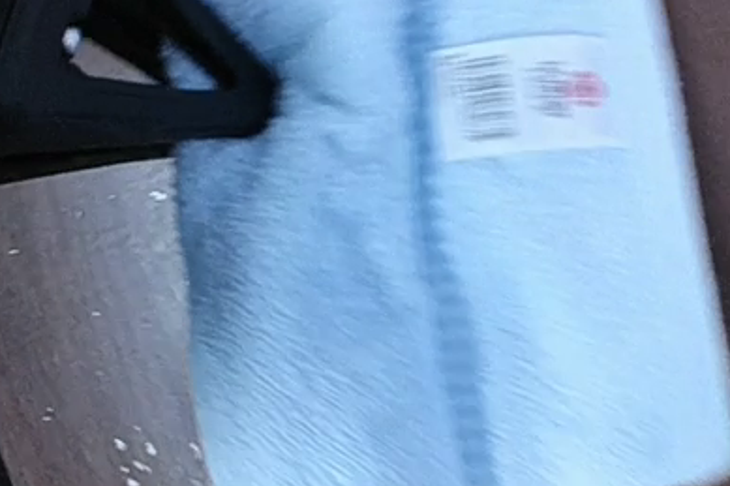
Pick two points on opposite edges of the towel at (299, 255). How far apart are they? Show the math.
True span ≈ 5.6 cm
Edge pixels: (188, 269), (417, 241)
Apparent span = √((417 - 188)² + (269 - 241)²) = 231 px
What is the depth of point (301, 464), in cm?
13.6
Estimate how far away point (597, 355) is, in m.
0.148
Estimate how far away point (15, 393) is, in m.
0.215
